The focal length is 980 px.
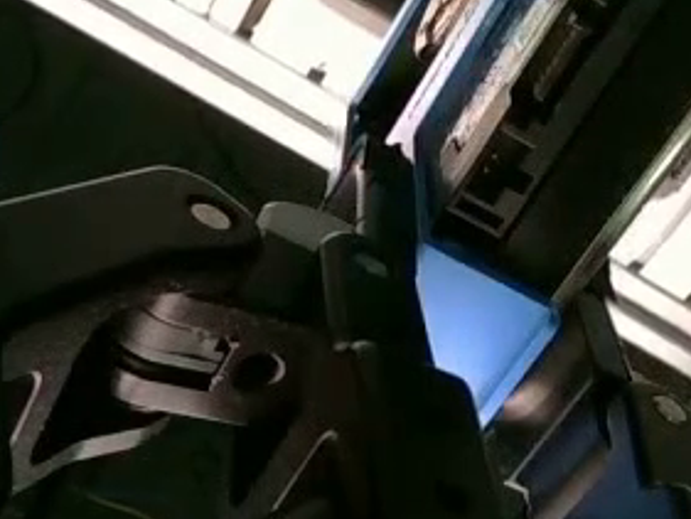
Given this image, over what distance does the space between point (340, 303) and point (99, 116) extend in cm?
130.9

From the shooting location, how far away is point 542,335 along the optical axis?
13.7 cm

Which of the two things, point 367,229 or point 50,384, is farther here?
point 367,229

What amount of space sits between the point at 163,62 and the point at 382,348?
411 millimetres

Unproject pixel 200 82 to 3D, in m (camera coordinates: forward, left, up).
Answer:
(0.490, 0.071, 0.087)

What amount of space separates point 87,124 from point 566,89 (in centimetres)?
129.9

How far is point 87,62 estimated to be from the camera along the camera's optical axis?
1327mm

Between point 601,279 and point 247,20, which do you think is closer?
point 601,279

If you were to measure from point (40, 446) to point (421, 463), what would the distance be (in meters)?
0.039

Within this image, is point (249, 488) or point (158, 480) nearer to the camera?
point (249, 488)

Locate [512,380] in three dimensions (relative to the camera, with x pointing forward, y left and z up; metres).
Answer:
(0.140, -0.024, -0.018)

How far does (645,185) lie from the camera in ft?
0.436

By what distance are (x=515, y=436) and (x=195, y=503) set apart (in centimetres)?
156.1

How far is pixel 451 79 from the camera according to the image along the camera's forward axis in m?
0.152

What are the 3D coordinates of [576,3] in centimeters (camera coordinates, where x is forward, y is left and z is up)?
(12.8, -3.0, 3.3)

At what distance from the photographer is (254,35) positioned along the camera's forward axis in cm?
48.1

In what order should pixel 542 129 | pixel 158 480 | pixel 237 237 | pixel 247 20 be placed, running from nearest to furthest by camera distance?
pixel 237 237, pixel 542 129, pixel 247 20, pixel 158 480

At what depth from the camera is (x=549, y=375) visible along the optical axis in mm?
135

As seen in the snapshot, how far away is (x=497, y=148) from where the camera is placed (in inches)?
5.32

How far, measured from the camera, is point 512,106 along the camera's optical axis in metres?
0.133

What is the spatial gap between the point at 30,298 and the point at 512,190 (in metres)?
0.072

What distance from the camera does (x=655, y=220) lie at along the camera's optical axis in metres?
0.509

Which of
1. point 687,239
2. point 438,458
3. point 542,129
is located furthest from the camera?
point 687,239
